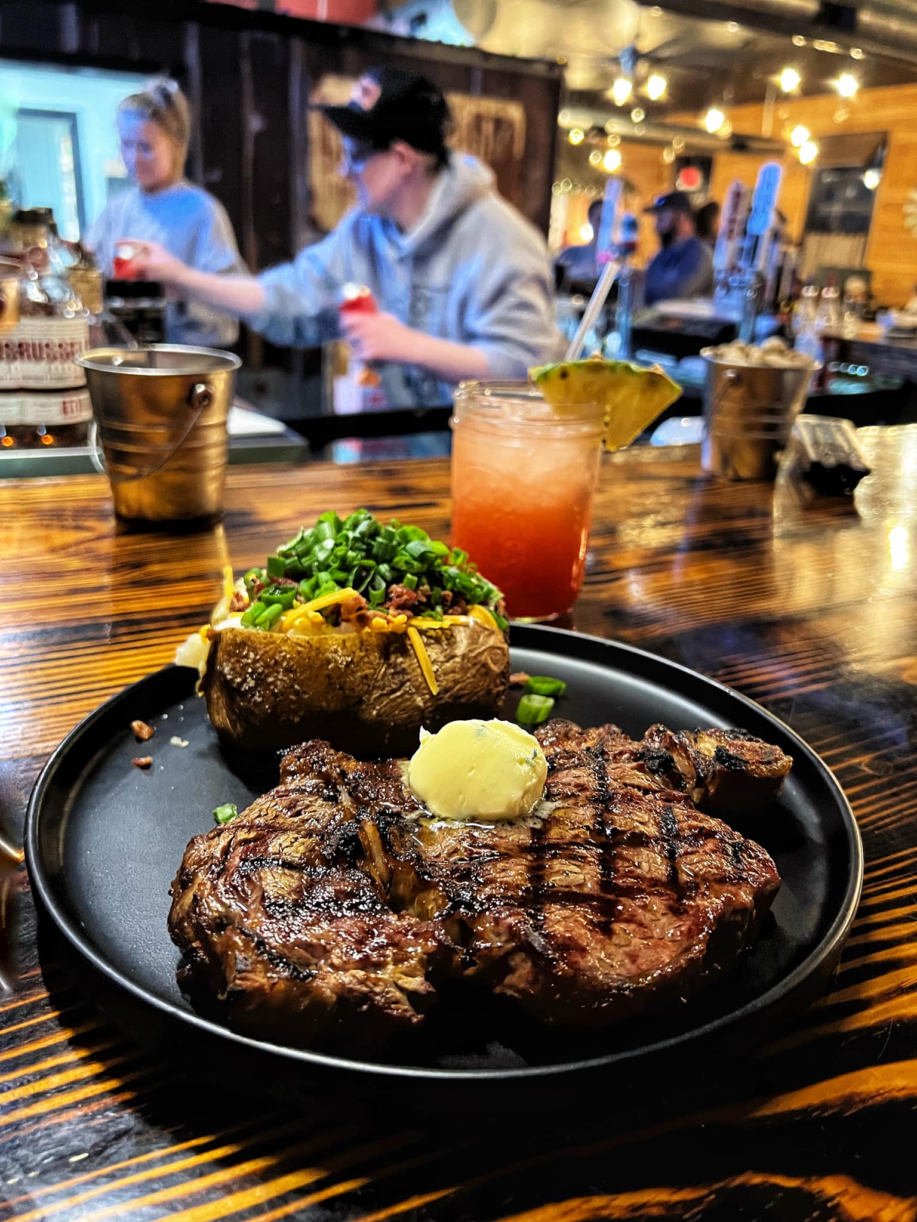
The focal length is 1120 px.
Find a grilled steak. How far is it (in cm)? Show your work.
Location: (482, 892)
Endpoints: (169, 926), (766, 853)
Size in the image = √((766 - 169)² + (926 - 853)²) = 601 px
True size ≈ 18.1 cm
Distance from the camera = focal length × true size / size in the image = 1120 × 18.1 / 601 = 33.7 cm
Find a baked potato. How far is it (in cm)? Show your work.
Location: (352, 642)
Endpoints: (179, 661), (504, 620)
Size in the image = √((504 - 179)² + (661 - 620)²) = 328 px
True size ≈ 13.6 cm
Distance from the camera = focal length × true size / size in the image = 1120 × 13.6 / 328 = 46.4 cm
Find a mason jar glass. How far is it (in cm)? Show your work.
Location: (525, 491)
Endpoints: (510, 382), (542, 619)
Size in the image = √((542 - 510)² + (619 - 382)²) = 239 px
True size ≈ 12.8 cm
Distance from the camera = focal length × true size / size in the image = 1120 × 12.8 / 239 = 60.0 cm
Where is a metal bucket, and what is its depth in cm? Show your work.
Location: (162, 429)
Endpoints: (150, 345), (174, 523)
Size in the image = √((174 - 150)² + (523 - 345)²) = 180 px
True size ≈ 10.8 cm
Distance from the camera = focal length × true size / size in the image = 1120 × 10.8 / 180 = 67.2 cm
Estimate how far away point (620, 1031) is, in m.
0.317
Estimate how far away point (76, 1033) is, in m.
0.318
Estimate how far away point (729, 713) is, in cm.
47.8
